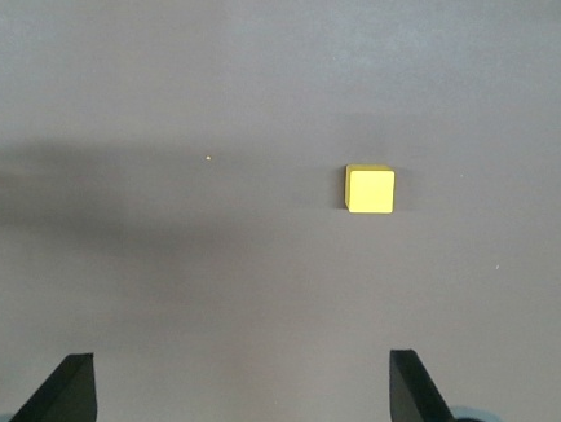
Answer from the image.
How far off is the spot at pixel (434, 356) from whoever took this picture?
Roughly 67.6cm.
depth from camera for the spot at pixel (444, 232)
Roughly 63.1cm from the viewpoint.
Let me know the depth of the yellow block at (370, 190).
Looks like 57.1cm.
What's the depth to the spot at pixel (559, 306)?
It's 65.1cm away.
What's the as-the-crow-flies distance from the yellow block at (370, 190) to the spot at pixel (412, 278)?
Just about 15.0cm.
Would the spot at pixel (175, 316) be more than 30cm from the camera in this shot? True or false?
True.
